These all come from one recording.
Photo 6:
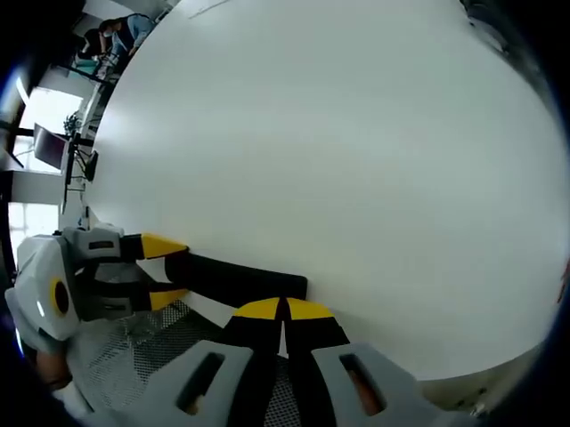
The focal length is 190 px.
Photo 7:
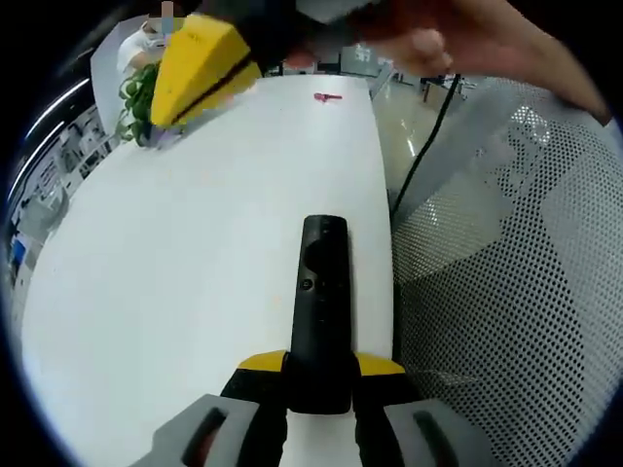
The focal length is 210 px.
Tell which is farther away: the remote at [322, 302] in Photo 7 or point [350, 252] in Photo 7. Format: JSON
{"value": "point [350, 252] in Photo 7"}
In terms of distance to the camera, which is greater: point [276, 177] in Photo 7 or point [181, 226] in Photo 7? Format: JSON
{"value": "point [276, 177] in Photo 7"}
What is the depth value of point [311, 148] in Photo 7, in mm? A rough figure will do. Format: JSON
{"value_mm": 263}
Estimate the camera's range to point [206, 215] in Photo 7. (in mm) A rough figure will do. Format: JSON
{"value_mm": 193}
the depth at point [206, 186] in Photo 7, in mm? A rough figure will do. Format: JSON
{"value_mm": 221}
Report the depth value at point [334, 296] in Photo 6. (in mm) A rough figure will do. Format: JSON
{"value_mm": 123}
